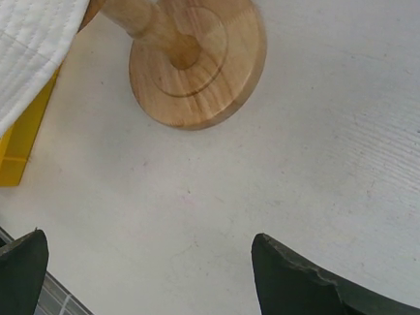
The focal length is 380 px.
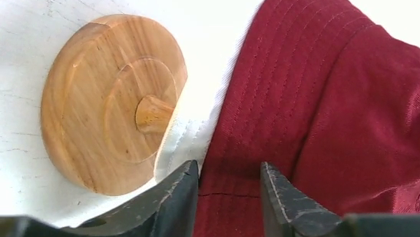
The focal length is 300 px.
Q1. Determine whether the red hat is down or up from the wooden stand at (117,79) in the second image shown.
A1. Down.

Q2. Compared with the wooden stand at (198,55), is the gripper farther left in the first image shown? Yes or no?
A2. Yes.

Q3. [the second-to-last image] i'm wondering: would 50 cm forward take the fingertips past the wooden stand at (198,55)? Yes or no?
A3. Yes.

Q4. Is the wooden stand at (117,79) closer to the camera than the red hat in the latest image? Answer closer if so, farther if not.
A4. Farther.

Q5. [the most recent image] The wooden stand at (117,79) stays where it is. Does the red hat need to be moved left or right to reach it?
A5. Left.

